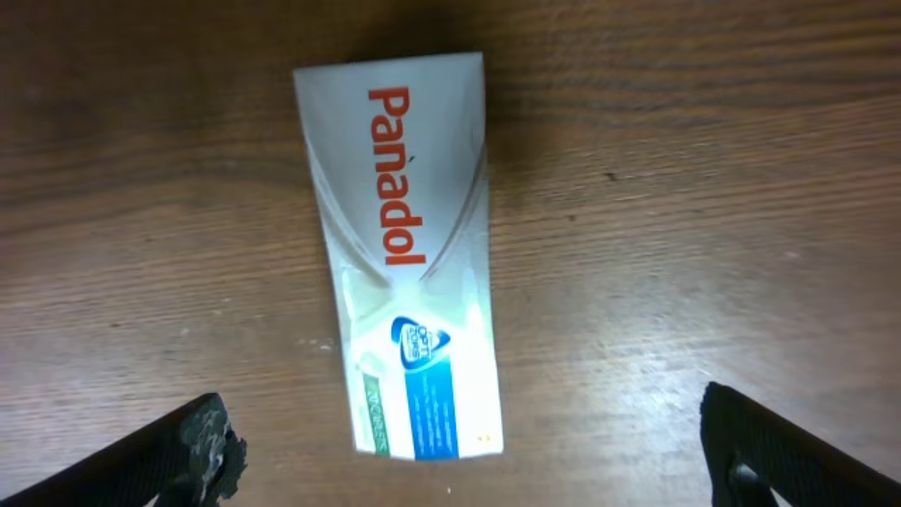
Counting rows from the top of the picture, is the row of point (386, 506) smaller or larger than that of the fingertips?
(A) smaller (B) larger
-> B
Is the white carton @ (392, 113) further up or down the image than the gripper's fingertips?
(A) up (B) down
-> A
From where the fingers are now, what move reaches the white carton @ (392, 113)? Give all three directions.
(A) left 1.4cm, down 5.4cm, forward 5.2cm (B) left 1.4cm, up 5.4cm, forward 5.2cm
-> B
